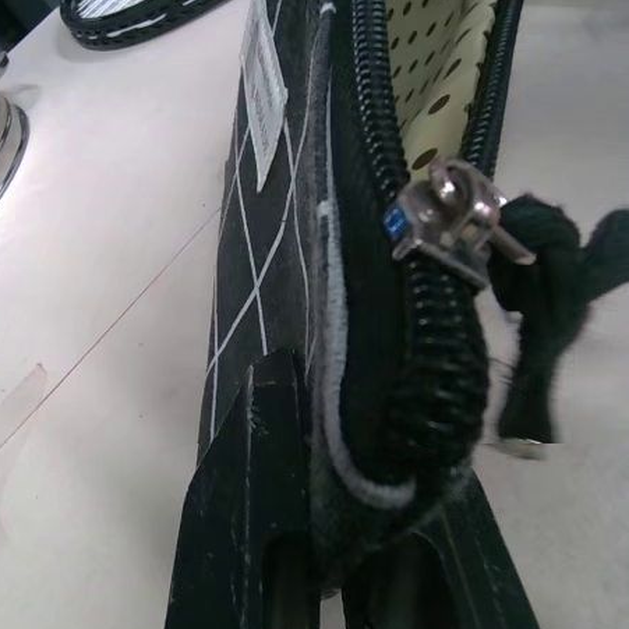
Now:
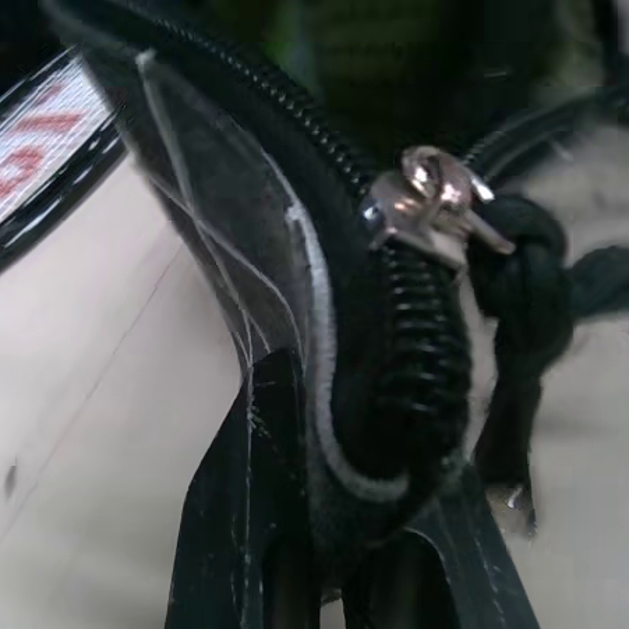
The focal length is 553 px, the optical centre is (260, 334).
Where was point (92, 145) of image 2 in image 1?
out of view
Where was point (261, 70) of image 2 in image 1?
moved
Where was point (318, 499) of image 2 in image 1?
on the gripper
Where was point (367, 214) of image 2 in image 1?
moved
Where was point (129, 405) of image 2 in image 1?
hidden
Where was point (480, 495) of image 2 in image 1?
on the gripper
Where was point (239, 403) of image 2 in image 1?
on the gripper
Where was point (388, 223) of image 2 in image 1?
moved
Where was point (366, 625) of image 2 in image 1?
on the gripper
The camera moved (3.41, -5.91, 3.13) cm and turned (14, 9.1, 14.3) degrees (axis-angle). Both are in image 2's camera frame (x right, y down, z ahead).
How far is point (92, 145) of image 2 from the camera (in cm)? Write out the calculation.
Same point in image 1: out of view, so can't triangulate
Estimated depth ≈ 35.0 cm
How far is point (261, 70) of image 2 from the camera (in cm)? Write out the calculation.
Same point in image 1: it moved, so can't triangulate
Estimated depth ≈ 7.4 cm
